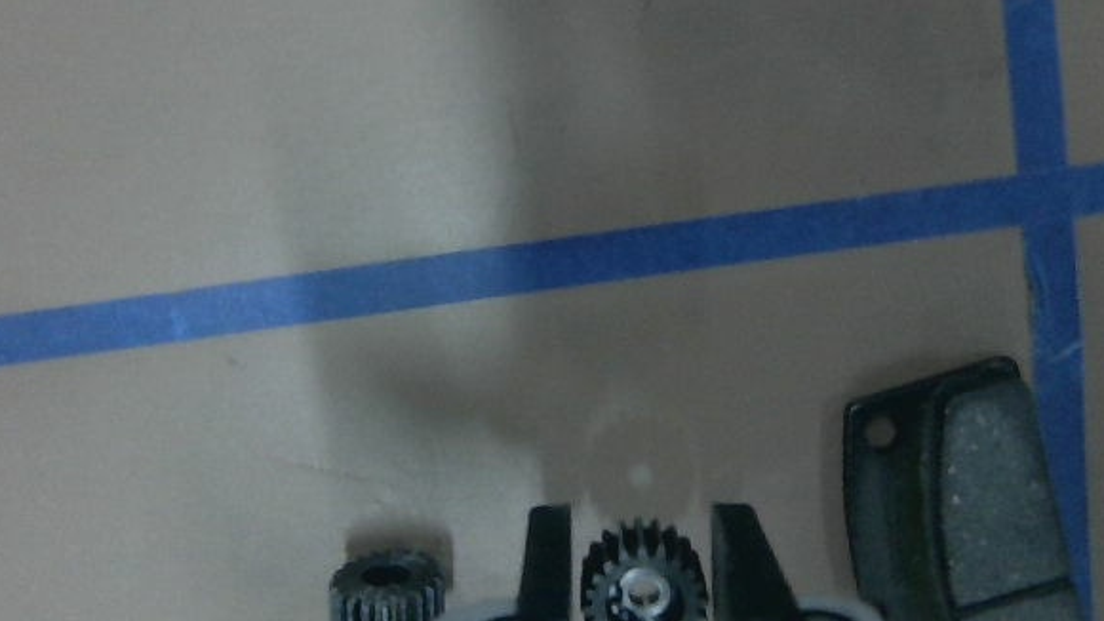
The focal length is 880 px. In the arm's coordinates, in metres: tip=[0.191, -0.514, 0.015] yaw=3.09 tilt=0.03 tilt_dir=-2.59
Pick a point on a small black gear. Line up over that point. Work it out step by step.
Small black gear: pixel (640, 574)
Spot straight below the gripper: (640, 560)
Error right in the picture ≈ -0.001 m
Error up in the picture ≈ 0.002 m
Picture right, in the arm's axes = (cos(yaw), sin(yaw)) = (cos(3.09), sin(3.09)) = (-0.999, 0.052)
Picture up, in the arm's axes = (-sin(yaw), cos(yaw)) = (-0.052, -0.999)
Move = error right × picture right + error up × picture up = -0.001 × (-0.999, 0.052) + 0.002 × (-0.052, -0.999) = (0.001, -0.002) m
New position = tip + move = (0.191, -0.514) + (0.001, -0.002) = (0.192, -0.516) m
Distance to move = √(0.001² + (-0.002)²) = 0.002 m
Already lined up (within 0.02 m)? 0.002 < 0.02, so yes
